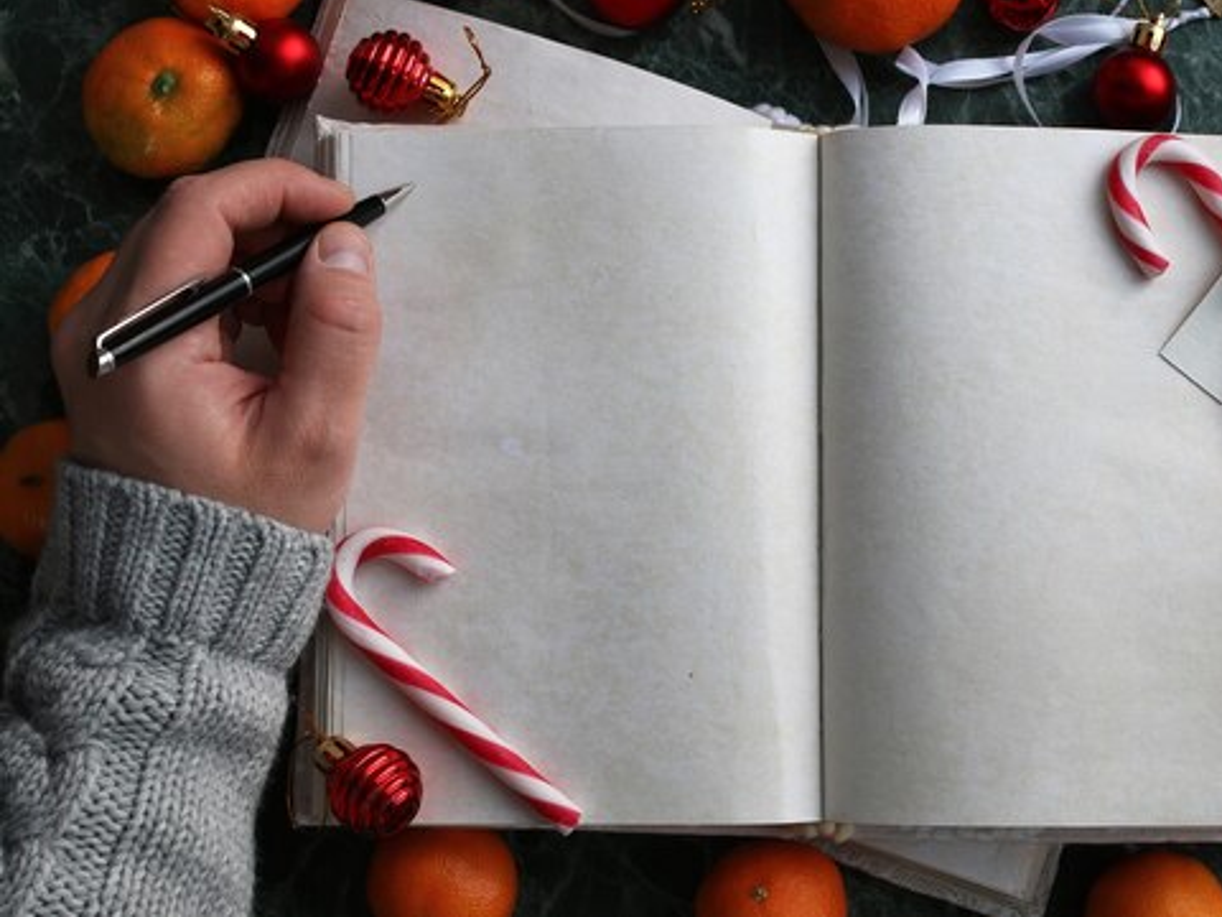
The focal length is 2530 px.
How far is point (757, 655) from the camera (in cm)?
89.7
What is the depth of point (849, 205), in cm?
90.4
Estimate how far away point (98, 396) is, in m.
0.846
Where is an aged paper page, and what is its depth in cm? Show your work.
Position in the image: (1062, 505)
Opposite edges: (976, 133), (1134, 826)
Size in the image = √((1134 - 976)² + (826 - 133)²) = 711 px
Physical size ≈ 25.2 cm
Distance = focal length × physical size / size in the image = 2530 × 25.2 / 711 = 89.7 cm
